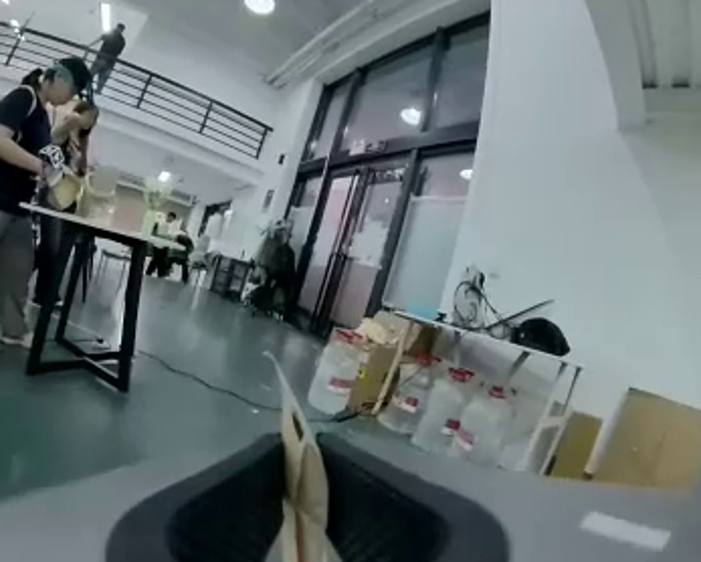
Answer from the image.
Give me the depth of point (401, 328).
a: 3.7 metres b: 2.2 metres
b
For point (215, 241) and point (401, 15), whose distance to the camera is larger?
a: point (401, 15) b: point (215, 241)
b
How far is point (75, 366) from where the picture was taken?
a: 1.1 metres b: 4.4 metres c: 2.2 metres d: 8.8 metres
a
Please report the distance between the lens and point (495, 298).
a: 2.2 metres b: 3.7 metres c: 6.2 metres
a
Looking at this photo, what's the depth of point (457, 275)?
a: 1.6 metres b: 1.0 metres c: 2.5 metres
c
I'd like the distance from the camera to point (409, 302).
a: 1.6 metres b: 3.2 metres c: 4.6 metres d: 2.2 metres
b
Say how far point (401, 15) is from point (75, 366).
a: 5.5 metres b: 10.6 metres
a
